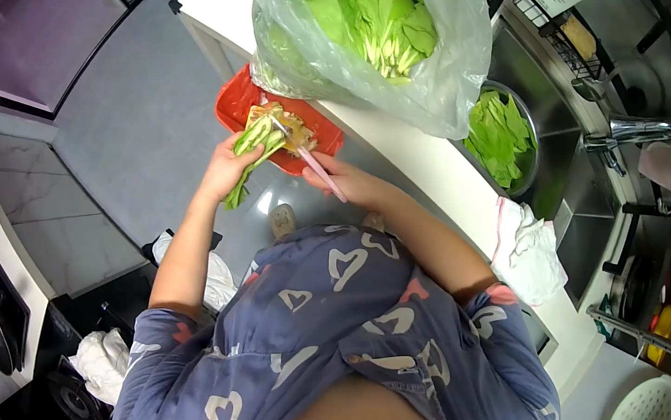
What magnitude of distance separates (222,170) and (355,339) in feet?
1.046

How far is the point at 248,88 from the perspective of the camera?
58.4 centimetres

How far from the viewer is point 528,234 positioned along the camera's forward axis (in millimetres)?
512

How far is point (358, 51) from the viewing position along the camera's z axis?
37.3cm

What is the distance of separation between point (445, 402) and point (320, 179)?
322 millimetres

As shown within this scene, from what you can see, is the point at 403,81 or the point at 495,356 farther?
the point at 403,81

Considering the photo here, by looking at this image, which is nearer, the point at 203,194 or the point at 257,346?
the point at 257,346

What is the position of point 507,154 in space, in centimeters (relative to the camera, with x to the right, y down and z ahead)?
(50.1, -15.6, 70.6)

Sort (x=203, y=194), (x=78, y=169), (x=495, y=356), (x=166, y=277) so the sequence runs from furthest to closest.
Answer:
(x=78, y=169) → (x=203, y=194) → (x=166, y=277) → (x=495, y=356)

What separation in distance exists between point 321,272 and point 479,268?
21.3 cm

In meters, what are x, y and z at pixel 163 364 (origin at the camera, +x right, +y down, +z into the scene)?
(-0.165, 0.155, 0.214)

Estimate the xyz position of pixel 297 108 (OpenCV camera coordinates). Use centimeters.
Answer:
(-9.6, -26.3, 70.6)

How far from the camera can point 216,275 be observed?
128.2 centimetres

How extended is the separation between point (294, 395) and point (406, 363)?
0.289 feet

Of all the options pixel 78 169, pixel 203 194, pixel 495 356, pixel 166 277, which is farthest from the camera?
pixel 78 169

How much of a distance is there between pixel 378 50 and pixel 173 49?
1144 mm

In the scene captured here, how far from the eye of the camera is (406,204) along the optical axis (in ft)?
1.301

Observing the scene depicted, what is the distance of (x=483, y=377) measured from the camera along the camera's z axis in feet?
0.621

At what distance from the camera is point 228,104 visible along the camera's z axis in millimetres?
578

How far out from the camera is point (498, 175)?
2.368ft

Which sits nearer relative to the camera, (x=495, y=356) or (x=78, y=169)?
(x=495, y=356)

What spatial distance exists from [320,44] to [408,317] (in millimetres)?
275

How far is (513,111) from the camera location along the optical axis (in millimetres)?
688
